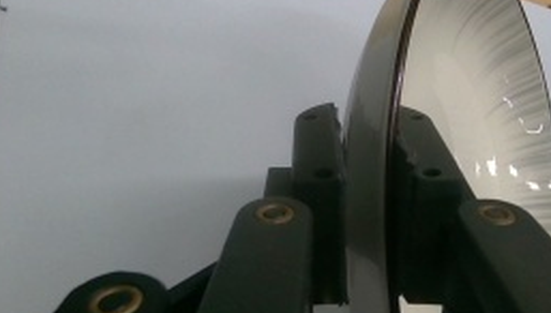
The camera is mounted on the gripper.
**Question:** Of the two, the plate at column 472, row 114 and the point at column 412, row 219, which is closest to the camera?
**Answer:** The point at column 412, row 219

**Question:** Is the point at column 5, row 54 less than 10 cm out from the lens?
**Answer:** No

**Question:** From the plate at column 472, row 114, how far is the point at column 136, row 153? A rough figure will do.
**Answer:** 15 cm

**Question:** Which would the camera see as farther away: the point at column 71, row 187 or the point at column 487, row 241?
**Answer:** The point at column 71, row 187

